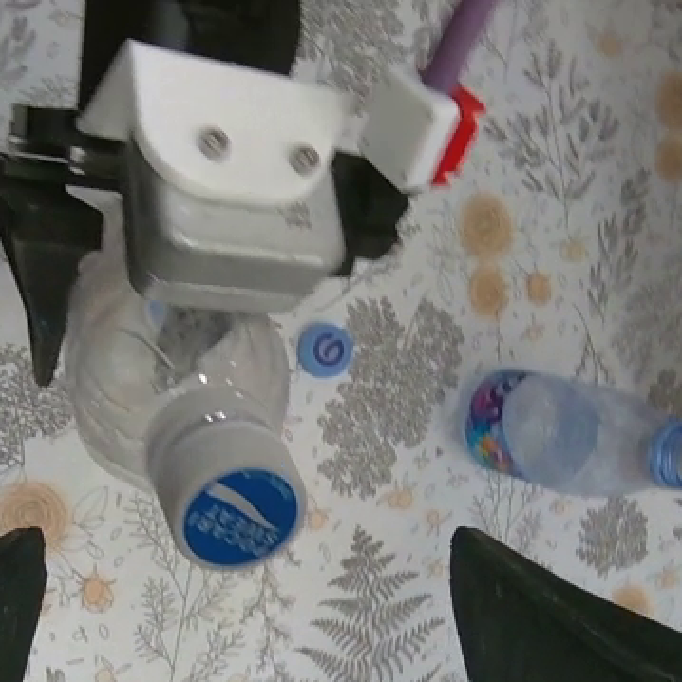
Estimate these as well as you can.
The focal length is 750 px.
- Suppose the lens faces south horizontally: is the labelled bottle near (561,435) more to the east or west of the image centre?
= west
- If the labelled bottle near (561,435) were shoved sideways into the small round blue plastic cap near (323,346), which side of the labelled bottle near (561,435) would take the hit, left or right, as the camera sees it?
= left
